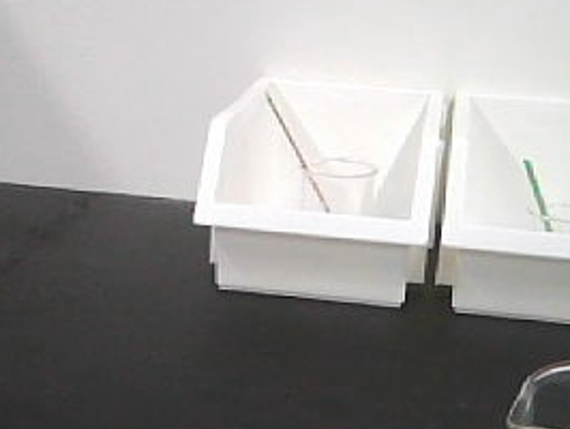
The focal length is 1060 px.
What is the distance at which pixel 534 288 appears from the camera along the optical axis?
692mm

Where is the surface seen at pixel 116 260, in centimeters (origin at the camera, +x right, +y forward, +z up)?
(-12.4, 78.2, -3.4)

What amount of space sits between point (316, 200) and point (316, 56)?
0.469 ft

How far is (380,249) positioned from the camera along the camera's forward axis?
695 mm

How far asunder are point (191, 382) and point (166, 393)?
19 mm

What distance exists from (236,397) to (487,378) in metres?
0.15

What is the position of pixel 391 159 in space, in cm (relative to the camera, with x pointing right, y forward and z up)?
(8.7, 86.1, 4.4)

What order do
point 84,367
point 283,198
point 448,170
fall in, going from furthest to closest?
point 283,198 → point 448,170 → point 84,367

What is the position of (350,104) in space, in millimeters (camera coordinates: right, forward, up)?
(54, 880, 91)

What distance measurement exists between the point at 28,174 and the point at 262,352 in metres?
0.41

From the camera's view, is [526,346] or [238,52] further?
[238,52]

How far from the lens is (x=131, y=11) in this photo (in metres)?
0.90

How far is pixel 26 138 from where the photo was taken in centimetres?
94.6

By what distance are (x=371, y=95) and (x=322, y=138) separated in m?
0.05

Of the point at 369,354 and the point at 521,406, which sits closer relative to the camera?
the point at 521,406

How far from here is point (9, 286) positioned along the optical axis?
718 millimetres

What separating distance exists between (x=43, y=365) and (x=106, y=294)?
0.12m

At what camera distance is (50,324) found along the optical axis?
0.66m

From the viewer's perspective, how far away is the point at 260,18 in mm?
886

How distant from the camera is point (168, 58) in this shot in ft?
2.98

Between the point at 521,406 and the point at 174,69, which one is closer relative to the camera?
the point at 521,406

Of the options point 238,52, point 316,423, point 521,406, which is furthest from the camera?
point 238,52

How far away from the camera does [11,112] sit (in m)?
0.94
